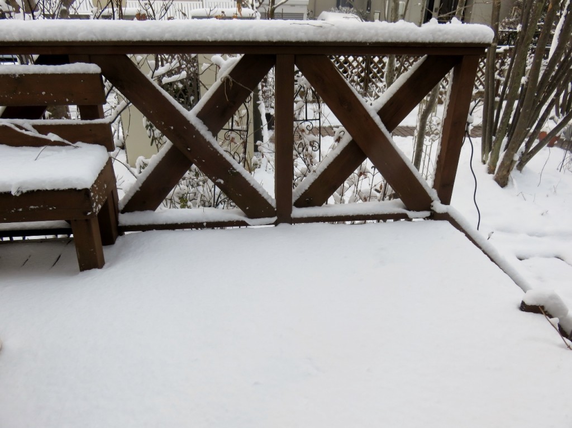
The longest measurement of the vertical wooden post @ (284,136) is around 0.74 m.
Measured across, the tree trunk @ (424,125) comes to 0.07 m.
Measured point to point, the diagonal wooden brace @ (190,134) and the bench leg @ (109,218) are 0.51 m apart.
